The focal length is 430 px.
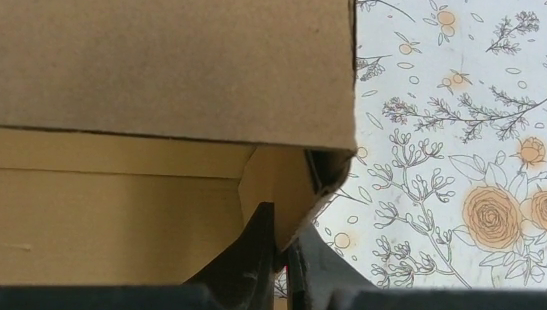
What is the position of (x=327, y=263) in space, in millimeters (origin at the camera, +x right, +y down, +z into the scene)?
(12, 23, 92)

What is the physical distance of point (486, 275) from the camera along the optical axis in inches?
9.82

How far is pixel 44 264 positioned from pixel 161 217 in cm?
6.2

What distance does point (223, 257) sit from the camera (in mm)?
96

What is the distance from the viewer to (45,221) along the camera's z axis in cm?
22.8

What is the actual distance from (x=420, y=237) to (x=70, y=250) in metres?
0.193

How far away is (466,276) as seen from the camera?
24.8 cm

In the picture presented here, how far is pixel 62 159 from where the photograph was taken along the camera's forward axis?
0.761ft

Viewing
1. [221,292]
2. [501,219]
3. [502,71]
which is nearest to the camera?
[221,292]

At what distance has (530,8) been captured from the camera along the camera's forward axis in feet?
1.026

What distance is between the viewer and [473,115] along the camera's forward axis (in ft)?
0.918

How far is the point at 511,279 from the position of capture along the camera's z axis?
0.251 meters

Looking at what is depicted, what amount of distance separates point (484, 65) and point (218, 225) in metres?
0.208

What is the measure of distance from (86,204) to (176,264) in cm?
5.8

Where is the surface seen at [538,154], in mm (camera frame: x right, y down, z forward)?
(174, 0, 277)

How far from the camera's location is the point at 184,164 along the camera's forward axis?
0.776 feet

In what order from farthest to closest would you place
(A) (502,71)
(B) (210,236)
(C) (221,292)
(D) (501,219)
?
(A) (502,71)
(D) (501,219)
(B) (210,236)
(C) (221,292)

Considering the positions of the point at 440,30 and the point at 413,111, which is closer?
the point at 413,111

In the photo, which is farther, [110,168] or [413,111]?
[413,111]

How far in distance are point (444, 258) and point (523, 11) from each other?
0.195 meters

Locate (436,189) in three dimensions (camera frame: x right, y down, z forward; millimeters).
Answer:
(100, 21, 261)

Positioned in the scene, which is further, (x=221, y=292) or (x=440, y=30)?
(x=440, y=30)
